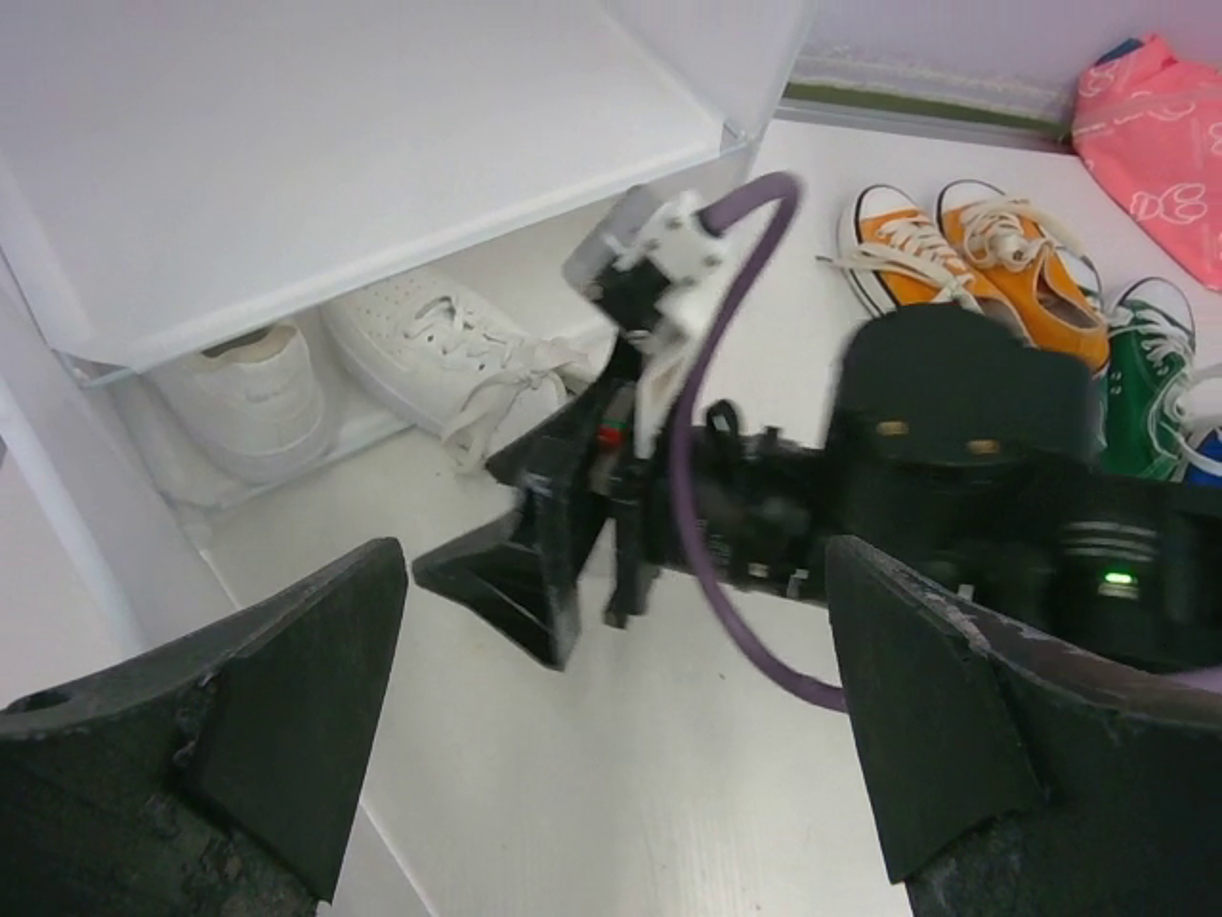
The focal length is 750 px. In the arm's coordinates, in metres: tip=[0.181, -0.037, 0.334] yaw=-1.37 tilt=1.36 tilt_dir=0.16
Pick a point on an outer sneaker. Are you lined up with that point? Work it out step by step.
Outer sneaker: at (249, 400)
Going straight down, the gripper lands at: (501, 742)
Error right in the image ≈ -0.149 m
Error up in the image ≈ 0.156 m
Image right, in the arm's axes = (cos(yaw), sin(yaw)) = (cos(-1.37), sin(-1.37)) = (0.199, -0.980)
Image up, in the arm's axes = (-sin(yaw), cos(yaw)) = (0.980, 0.199)
Move = error right × image right + error up × image up = -0.149 × (0.199, -0.980) + 0.156 × (0.980, 0.199) = (0.123, 0.177) m
New position = tip + move = (0.181, -0.037) + (0.123, 0.177) = (0.304, 0.140) m
Length of the move = √(0.123² + 0.177²) = 0.216 m
Lined up (within 0.02 m)? 0.216 ≥ 0.02, so no
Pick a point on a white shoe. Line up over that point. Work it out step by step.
White shoe: at (430, 348)
Going straight down, the gripper lands at: (501, 742)
Error right in the image ≈ -0.060 m
Error up in the image ≈ 0.209 m
Image right, in the arm's axes = (cos(yaw), sin(yaw)) = (cos(-1.37), sin(-1.37)) = (0.199, -0.980)
Image up, in the arm's axes = (-sin(yaw), cos(yaw)) = (0.980, 0.199)
Move = error right × image right + error up × image up = -0.060 × (0.199, -0.980) + 0.209 × (0.980, 0.199) = (0.193, 0.100) m
New position = tip + move = (0.181, -0.037) + (0.193, 0.100) = (0.374, 0.063) m
Length of the move = √(0.193² + 0.100²) = 0.217 m
Lined up before moving (within 0.02 m)? 0.217 ≥ 0.02, so no
